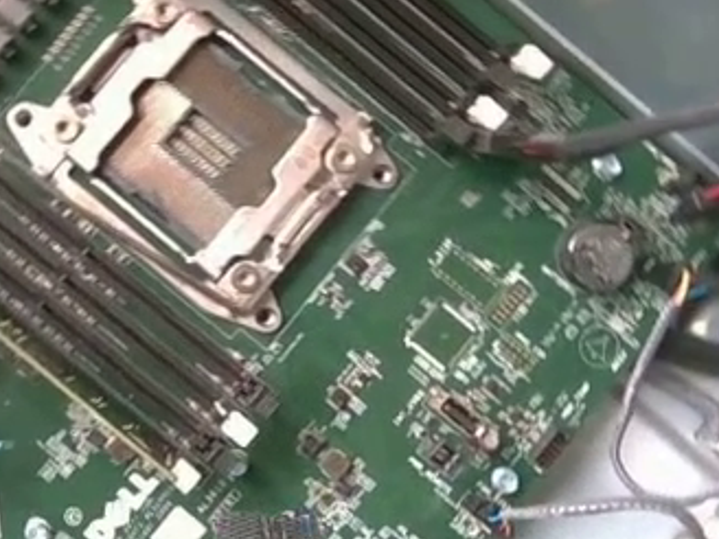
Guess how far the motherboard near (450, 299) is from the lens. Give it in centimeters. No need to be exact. About 27 cm
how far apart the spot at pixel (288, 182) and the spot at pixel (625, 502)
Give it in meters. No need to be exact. About 0.15 m
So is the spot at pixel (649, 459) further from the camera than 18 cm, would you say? Yes
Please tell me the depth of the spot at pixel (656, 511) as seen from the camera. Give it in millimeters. About 294 mm
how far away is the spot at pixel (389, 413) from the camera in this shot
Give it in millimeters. About 265 mm
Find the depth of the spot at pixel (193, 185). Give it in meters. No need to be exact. About 0.25 m
